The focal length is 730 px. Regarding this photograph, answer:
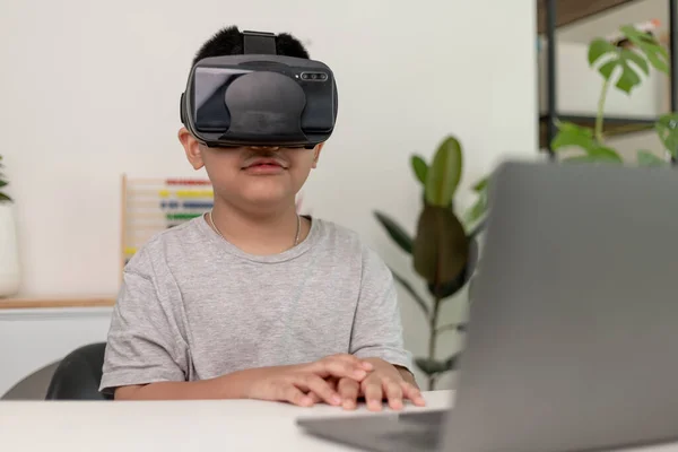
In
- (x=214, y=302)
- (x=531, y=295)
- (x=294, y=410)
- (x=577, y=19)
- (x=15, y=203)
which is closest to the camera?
(x=531, y=295)

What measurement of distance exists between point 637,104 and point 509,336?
3089mm

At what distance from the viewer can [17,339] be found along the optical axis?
2184 mm

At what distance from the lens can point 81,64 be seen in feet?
8.27

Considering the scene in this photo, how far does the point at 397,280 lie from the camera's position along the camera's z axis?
111 inches

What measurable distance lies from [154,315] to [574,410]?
0.82 metres

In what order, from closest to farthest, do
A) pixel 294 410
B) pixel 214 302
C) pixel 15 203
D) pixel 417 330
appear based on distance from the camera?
pixel 294 410
pixel 214 302
pixel 15 203
pixel 417 330

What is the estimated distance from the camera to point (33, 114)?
2.48 m

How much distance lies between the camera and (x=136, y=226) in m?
2.55

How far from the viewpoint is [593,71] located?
3.11 meters

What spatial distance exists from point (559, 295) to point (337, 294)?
857 millimetres

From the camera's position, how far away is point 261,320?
1189 millimetres

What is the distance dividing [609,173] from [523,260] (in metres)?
0.06

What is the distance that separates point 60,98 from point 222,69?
1.77 meters

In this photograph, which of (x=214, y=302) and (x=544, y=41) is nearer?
(x=214, y=302)

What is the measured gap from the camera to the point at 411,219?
2.91 metres

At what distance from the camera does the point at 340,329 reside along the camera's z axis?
123 centimetres

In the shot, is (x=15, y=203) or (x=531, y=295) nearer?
(x=531, y=295)

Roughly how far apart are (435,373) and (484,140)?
0.97 m

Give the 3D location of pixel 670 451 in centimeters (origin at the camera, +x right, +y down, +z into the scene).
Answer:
(23, 15, 50)

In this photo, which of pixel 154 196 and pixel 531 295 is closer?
pixel 531 295

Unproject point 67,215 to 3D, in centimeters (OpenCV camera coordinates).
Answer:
(-93, -4, 250)

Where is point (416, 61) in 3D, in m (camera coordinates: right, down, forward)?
(0.31, -0.66, 2.91)
